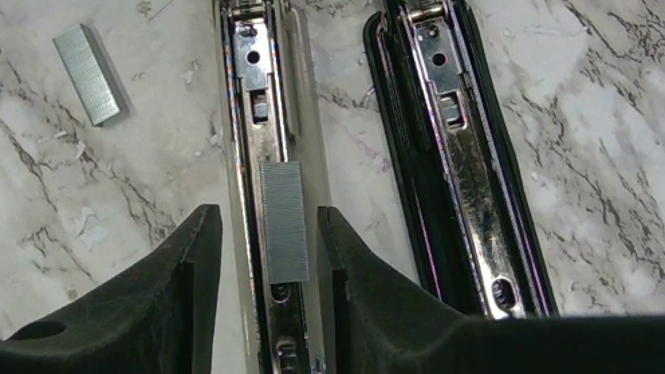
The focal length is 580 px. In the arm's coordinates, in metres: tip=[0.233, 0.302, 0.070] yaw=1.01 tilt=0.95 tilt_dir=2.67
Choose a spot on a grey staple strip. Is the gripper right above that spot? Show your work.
Grey staple strip: at (282, 187)
Going straight down, the gripper lands at: (285, 212)
Error right in the picture ≈ -0.001 m
Error up in the picture ≈ 0.008 m
Picture right, in the arm's axes = (cos(yaw), sin(yaw)) = (cos(1.01), sin(1.01)) = (0.532, 0.847)
Picture up, in the arm's axes = (-sin(yaw), cos(yaw)) = (-0.847, 0.532)
Move = error right × picture right + error up × picture up = -0.001 × (0.532, 0.847) + 0.008 × (-0.847, 0.532) = (-0.007, 0.003) m
Goal = tip + move = (0.233, 0.302) + (-0.007, 0.003) = (0.226, 0.305) m
Distance to move = √((-0.007)² + 0.003²) = 0.008 m
Lined up (within 0.02 m)? 0.008 < 0.02, so yes
